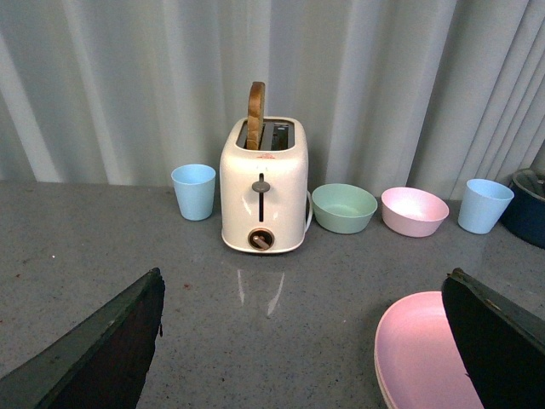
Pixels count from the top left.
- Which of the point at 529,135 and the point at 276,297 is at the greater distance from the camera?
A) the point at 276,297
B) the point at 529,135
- B) the point at 529,135
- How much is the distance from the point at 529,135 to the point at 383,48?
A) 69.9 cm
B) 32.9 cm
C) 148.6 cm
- B) 32.9 cm
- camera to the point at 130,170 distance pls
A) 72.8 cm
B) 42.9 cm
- A) 72.8 cm
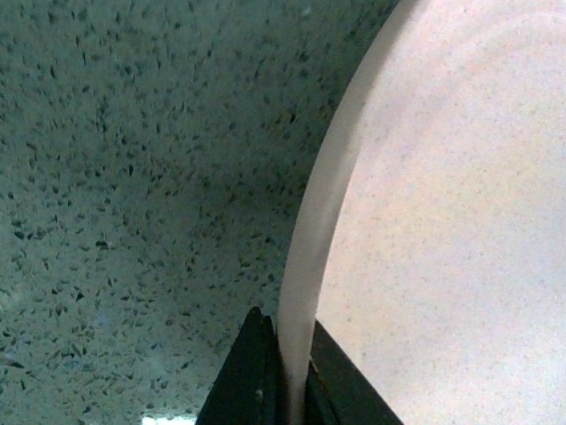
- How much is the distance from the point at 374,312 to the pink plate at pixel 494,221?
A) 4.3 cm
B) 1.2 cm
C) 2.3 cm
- A) 4.3 cm
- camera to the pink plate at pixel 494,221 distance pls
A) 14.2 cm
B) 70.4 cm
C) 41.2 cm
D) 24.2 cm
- A) 14.2 cm
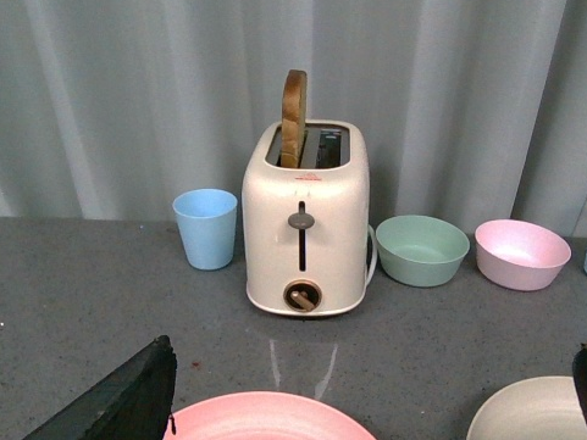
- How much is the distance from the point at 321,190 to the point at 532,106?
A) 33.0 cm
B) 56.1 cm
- A) 33.0 cm
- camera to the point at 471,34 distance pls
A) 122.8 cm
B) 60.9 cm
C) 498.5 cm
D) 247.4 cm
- B) 60.9 cm
